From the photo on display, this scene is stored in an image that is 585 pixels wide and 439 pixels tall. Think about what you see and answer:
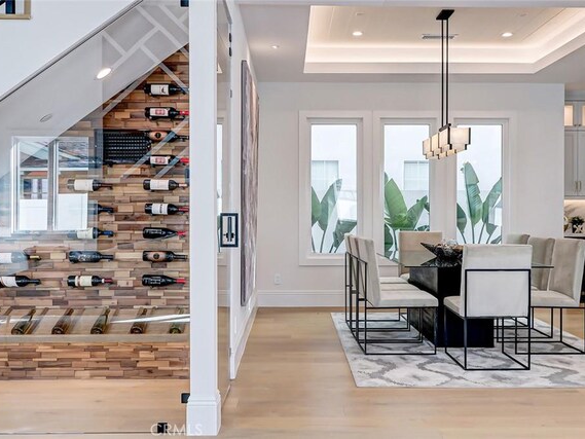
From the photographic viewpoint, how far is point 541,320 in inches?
212

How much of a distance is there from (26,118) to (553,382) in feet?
13.6

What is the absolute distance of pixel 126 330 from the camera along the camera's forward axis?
369 centimetres

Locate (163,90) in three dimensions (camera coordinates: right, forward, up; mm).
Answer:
(-961, 3724, 962)

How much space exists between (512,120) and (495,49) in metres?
0.95

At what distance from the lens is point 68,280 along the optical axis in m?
3.75

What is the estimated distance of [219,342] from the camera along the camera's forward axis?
9.50ft

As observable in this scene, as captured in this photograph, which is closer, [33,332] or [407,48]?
[33,332]

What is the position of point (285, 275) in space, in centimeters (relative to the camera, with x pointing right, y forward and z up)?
(-9, 627, -70)

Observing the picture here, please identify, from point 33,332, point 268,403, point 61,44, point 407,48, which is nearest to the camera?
point 61,44

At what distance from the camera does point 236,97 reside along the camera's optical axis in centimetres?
384

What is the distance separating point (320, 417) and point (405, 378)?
2.95 feet

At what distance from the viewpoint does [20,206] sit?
3700mm

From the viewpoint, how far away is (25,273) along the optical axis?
146 inches

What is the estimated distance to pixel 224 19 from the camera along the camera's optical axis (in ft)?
10.5

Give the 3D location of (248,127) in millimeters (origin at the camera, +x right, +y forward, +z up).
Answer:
(-376, 4236, 781)

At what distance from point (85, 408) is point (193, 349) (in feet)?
3.02

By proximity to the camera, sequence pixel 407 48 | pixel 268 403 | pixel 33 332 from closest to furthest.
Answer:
pixel 268 403 < pixel 33 332 < pixel 407 48

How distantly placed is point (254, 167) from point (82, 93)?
1.94 m

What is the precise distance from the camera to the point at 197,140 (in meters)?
2.67

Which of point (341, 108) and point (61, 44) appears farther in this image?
point (341, 108)

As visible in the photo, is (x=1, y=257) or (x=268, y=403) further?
(x=1, y=257)

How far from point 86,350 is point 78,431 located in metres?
0.96
